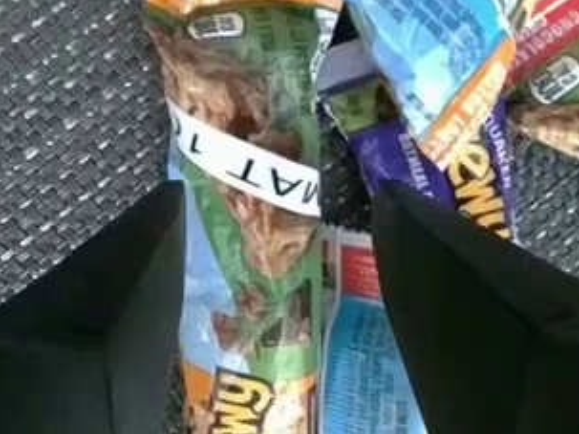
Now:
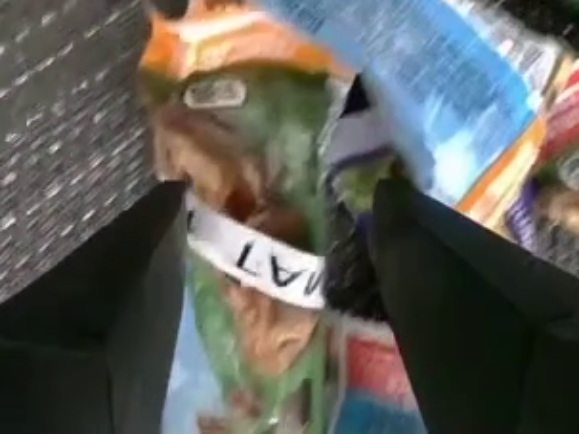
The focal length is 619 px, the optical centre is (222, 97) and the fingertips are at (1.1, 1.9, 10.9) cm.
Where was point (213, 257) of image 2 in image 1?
[219, 173]
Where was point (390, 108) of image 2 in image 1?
[373, 30]
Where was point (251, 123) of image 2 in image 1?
[249, 52]
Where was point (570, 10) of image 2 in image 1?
out of view
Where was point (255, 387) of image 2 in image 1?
[261, 287]
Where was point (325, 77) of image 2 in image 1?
[315, 9]
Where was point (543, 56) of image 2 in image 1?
out of view
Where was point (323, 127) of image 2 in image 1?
[315, 54]
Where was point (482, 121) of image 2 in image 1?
[455, 39]
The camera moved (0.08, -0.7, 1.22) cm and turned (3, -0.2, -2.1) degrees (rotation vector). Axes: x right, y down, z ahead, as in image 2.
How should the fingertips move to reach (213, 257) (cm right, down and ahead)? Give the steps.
Match in image 1: (219, 173)
Lens distortion: small
Corrected for the turn = (219, 173) rotated by (-3, 0.2, 2.1) degrees = (218, 206)
Parallax in y = 206 − 257 = -51 px
Pixels from centre = 206 − 97 = 109 px
Depth = (focal length × move down − pixels from centre × move ahead) / parallax = (619 × (-0.7) − 109 × 1.22) / (-51) = (-433.3 − 132.98) / (-51) = -566.28 / (-51) = 11.1 cm
Right of the camera = (x − centre x) × depth / focal length = (213 − 222) × 11.1 / 619 = -0.2 cm
Down from the camera = (y − centre y) × depth / focal length = (257 − 97) × 11.1 / 619 = 2.9 cm
Offset = (right, down, depth) − fingertips = (-0.2, 2.9, 11.1) − (1.1, 1.9, 10.9) = (-1.3, 1.0, 0.2) cm
Is that point where the fingertips would close? maybe
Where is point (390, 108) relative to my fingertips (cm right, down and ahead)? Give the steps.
Match in image 1: (373, 30)
Lens distortion: small
Corrected for the turn = (373, 30) rotated by (-3, 0.2, 2.1) degrees = (376, 68)
Parallax in y = 68 − 108 = -40 px
Pixels from centre = 68 − 97 = -29 px
Depth = (focal length × move down − pixels from centre × move ahead) / parallax = (619 × (-0.7) − (-29) × 1.22) / (-40) = (-433.3 − (-35.38)) / (-40) = -397.92 / (-40) = 9.9 cm
Right of the camera = (x − centre x) × depth / focal length = (390 − 222) × 9.9 / 619 = 2.7 cm
Down from the camera = (y − centre y) × depth / focal length = (108 − 97) × 9.9 / 619 = 0.2 cm
Offset = (right, down, depth) − fingertips = (2.7, 0.2, 9.9) − (1.1, 1.9, 10.9) = (1.6, -1.7, -1.0) cm
Is that point where the fingertips would close? no
